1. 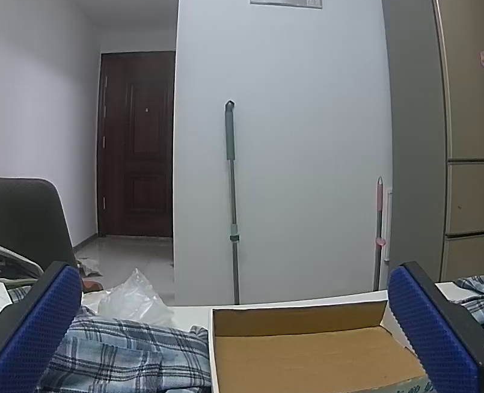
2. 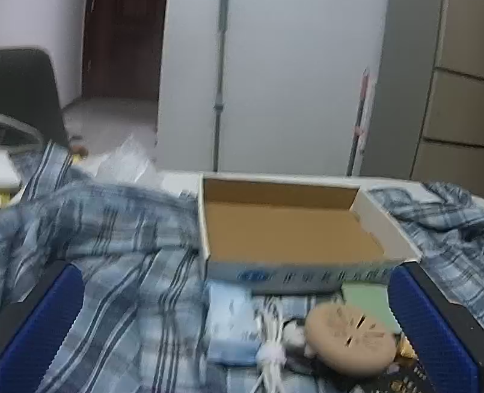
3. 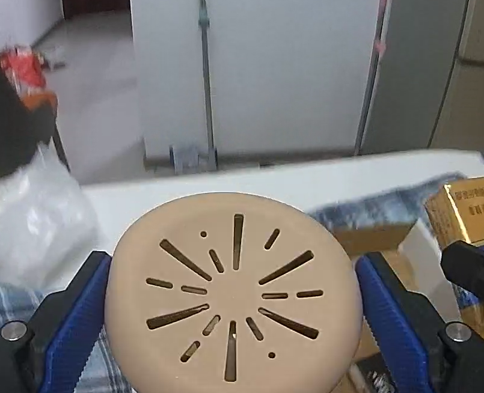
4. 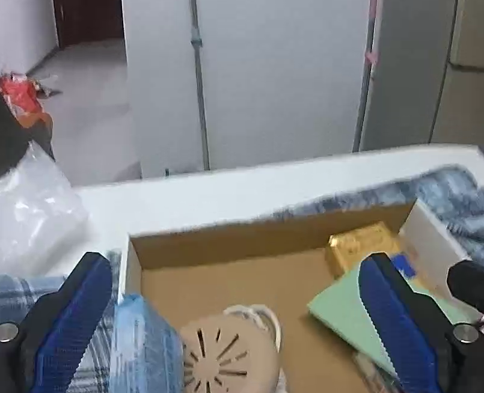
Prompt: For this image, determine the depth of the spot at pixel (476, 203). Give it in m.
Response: 0.35 m

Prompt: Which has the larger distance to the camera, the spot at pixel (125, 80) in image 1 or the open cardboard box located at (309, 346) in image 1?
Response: The spot at pixel (125, 80) in image 1

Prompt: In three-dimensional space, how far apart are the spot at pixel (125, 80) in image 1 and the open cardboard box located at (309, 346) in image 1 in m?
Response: 4.13 m

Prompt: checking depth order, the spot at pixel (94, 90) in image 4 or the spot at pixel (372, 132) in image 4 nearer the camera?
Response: The spot at pixel (372, 132) in image 4

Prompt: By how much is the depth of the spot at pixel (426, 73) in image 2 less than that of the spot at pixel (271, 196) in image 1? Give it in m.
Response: 0.41 m

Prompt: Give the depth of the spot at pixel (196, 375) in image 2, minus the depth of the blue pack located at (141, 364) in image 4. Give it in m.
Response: 0.10 m

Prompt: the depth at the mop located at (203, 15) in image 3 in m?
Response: 1.13 m

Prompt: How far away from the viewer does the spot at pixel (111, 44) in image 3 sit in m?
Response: 2.75 m

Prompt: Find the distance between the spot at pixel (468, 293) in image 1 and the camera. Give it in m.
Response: 0.56 m

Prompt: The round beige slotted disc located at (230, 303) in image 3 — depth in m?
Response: 0.10 m

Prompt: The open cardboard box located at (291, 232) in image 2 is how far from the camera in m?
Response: 0.47 m

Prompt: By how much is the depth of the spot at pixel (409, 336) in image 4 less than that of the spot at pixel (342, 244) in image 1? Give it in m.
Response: 1.48 m

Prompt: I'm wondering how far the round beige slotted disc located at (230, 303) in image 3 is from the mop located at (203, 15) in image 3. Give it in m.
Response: 1.21 m

